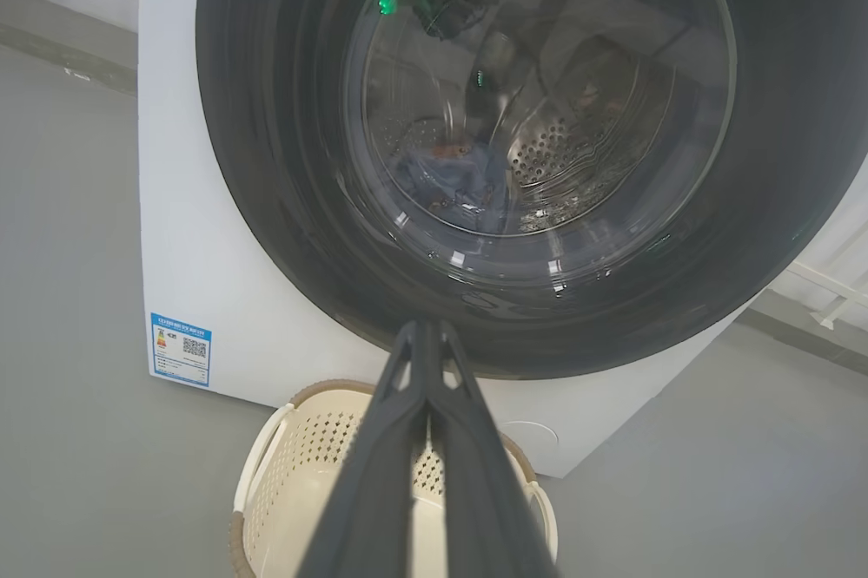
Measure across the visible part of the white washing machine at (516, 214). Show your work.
True span: about 55.8 cm
Edges: (142, 214), (828, 214)
Span in pixels = 828 - 142 = 686 px
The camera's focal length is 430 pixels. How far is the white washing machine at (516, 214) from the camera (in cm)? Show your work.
Distance = focal length * true span / span in pixels = 430 * 55.8 / 686 = 35.0 cm
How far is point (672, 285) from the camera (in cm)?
35.6
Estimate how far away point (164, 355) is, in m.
0.490
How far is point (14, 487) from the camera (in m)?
0.385
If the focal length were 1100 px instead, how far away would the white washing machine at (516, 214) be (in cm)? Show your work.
Distance = focal length * true span / span in pixels = 1100 * 55.8 / 686 = 89.5 cm
